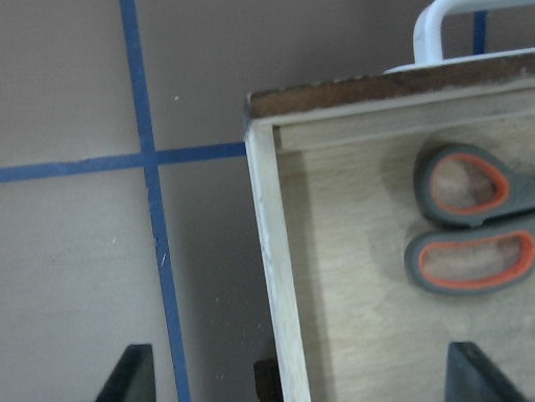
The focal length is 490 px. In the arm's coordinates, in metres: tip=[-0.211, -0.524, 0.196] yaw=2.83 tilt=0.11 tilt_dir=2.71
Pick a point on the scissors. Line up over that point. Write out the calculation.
Scissors: at (512, 215)
Going straight down, the gripper lands at: (281, 294)
Error right in the image ~ 0.126 m
Error up in the image ~ 0.023 m
Image right, in the arm's axes = (cos(yaw), sin(yaw)) = (cos(2.83), sin(2.83)) = (-0.952, 0.307)
Image up, in the arm's axes = (-sin(yaw), cos(yaw)) = (-0.307, -0.952)
Move = error right * image right + error up * image up = 0.126 * (-0.952, 0.307) + 0.023 * (-0.307, -0.952) = (-0.127, 0.017) m
Target = tip + move = (-0.211, -0.524) + (-0.127, 0.017) = (-0.338, -0.507) m
Length of the move = sqrt((-0.127)**2 + 0.017**2) = 0.128 m
Lined up before the move (within 0.02 m)? 0.128 >= 0.02, so no
